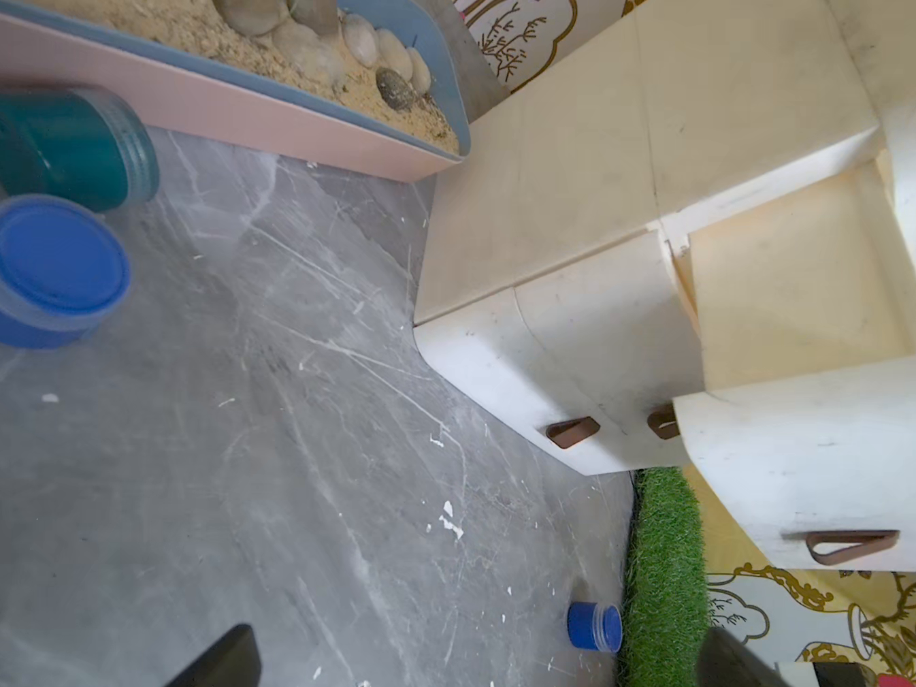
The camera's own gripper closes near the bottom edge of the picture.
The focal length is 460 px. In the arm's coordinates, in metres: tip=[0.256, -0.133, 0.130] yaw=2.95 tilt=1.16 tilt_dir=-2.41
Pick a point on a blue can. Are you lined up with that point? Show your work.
Blue can: pixel (39, 279)
Going straight down, the gripper lands at: (191, 620)
Gap right in the image: about -0.069 m
Gap up in the image: about 0.084 m
Image right, in the arm's axes = (cos(yaw), sin(yaw)) = (cos(2.95), sin(2.95)) = (-0.982, 0.190)
Image up, in the arm's axes = (-sin(yaw), cos(yaw)) = (-0.190, -0.982)
Move = gap right * image right + gap up * image up = -0.069 * (-0.982, 0.190) + 0.084 * (-0.190, -0.982) = (0.052, -0.096) m
New position = tip + move = (0.256, -0.133) + (0.052, -0.096) = (0.308, -0.229) m
Distance to move = sqrt(0.052^2 + (-0.096)^2) = 0.109 m
Lined up (within 0.02 m)? 0.109 >= 0.02, so no
